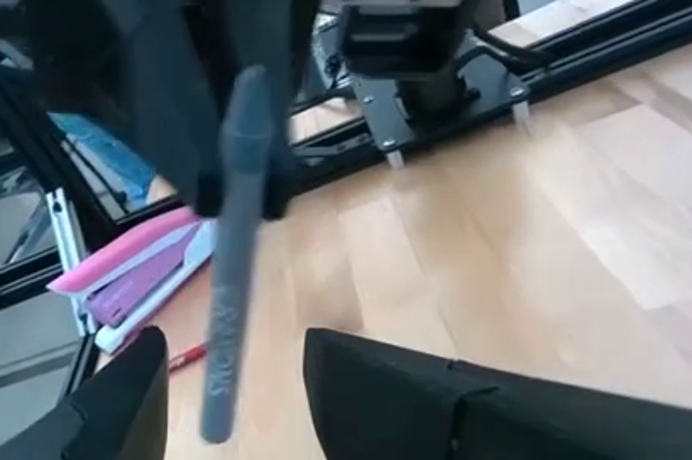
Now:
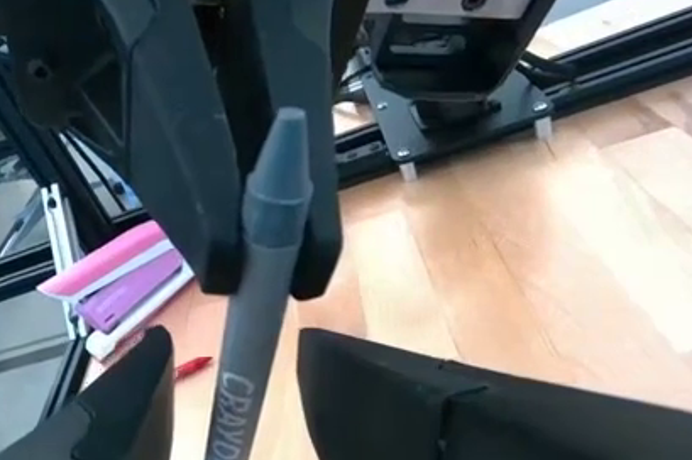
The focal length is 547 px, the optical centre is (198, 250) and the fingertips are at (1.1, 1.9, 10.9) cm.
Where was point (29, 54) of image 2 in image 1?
[44, 52]
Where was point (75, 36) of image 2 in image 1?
[82, 34]
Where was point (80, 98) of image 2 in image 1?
[90, 87]
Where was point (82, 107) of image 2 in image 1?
[92, 95]
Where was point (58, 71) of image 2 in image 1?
[71, 62]
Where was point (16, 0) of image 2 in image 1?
[33, 7]
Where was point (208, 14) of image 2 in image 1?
[193, 12]
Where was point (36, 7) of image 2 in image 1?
[50, 12]
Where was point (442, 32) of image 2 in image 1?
[396, 21]
